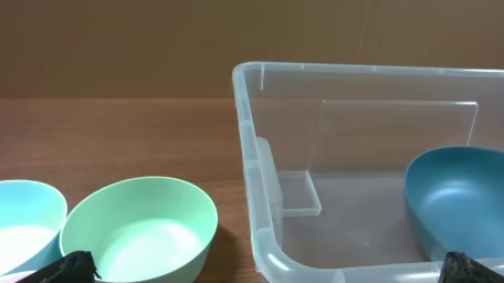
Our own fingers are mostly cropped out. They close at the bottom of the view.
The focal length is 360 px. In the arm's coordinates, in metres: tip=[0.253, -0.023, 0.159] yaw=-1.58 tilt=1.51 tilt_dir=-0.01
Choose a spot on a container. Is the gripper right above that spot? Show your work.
Container: pixel (340, 121)
Where the gripper would land: below the image
Offset right in the image: about 0.087 m
Offset up in the image: about 0.294 m
Image right, in the arm's axes = (cos(yaw), sin(yaw)) = (cos(-1.58), sin(-1.58)) = (-0.009, -1.000)
Image up, in the arm's axes = (-sin(yaw), cos(yaw)) = (1.000, -0.009)
Move = offset right * image right + offset up * image up = 0.087 * (-0.009, -1.000) + 0.294 * (1.000, -0.009) = (0.293, -0.090) m
Goal = tip + move = (0.253, -0.023) + (0.293, -0.090) = (0.546, -0.113) m
Length of the move = sqrt(0.293^2 + (-0.090)^2) = 0.307 m
Lined up (within 0.02 m)? 0.307 >= 0.02, so no
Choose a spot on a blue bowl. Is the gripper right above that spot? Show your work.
Blue bowl: pixel (495, 207)
Where the gripper would land: below the image
Offset right in the image: about 0.244 m
Offset up in the image: about 0.219 m
Image right, in the arm's axes = (cos(yaw), sin(yaw)) = (cos(-1.58), sin(-1.58)) = (-0.009, -1.000)
Image up, in the arm's axes = (-sin(yaw), cos(yaw)) = (1.000, -0.009)
Move = offset right * image right + offset up * image up = 0.244 * (-0.009, -1.000) + 0.219 * (1.000, -0.009) = (0.217, -0.246) m
Goal = tip + move = (0.253, -0.023) + (0.217, -0.246) = (0.470, -0.269) m
Length of the move = sqrt(0.217^2 + (-0.246)^2) = 0.328 m
Lined up (within 0.02 m)? 0.328 >= 0.02, so no
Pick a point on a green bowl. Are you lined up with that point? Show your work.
Green bowl: pixel (142, 223)
Where the gripper would land: below the image
Offset right in the image: about -0.108 m
Offset up in the image: about 0.190 m
Image right, in the arm's axes = (cos(yaw), sin(yaw)) = (cos(-1.58), sin(-1.58)) = (-0.009, -1.000)
Image up, in the arm's axes = (-sin(yaw), cos(yaw)) = (1.000, -0.009)
Move = offset right * image right + offset up * image up = -0.108 * (-0.009, -1.000) + 0.190 * (1.000, -0.009) = (0.191, 0.106) m
Goal = tip + move = (0.253, -0.023) + (0.191, 0.106) = (0.444, 0.083) m
Length of the move = sqrt(0.191^2 + 0.106^2) = 0.218 m
Lined up (within 0.02 m)? 0.218 >= 0.02, so no
